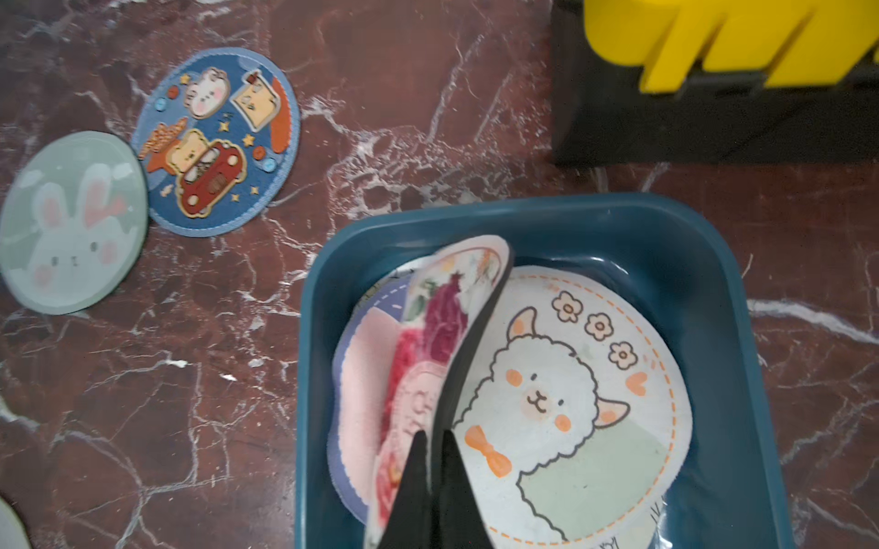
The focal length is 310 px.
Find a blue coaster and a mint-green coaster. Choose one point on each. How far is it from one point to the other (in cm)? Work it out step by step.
Blue coaster: pixel (215, 140), depth ≈ 30.3 cm
Mint-green coaster: pixel (74, 207), depth ≈ 31.5 cm
Gap across the image ≈ 16.4 cm
Depth gap = 31.5 - 30.3 = 1.2 cm
Straight-line distance = √(gap across the image² + depth gap²) = √(16.4² + 1.2²) = 16.4 cm
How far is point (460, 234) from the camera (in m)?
0.211
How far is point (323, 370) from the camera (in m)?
0.199
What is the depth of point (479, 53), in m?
0.279
